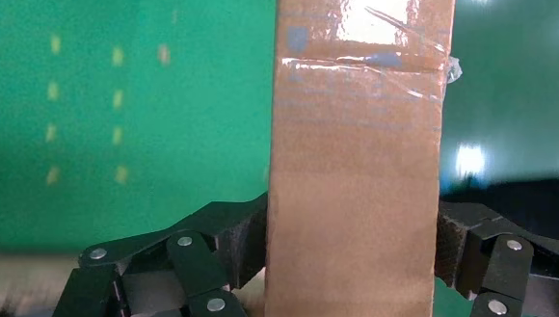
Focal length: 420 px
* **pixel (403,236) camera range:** 126 millimeters.
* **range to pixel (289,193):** 126 millimeters.
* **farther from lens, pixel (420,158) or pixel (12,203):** Pixel (12,203).
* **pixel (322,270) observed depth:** 128 millimeters.
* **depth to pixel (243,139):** 632 millimeters.
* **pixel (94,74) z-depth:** 593 millimeters.
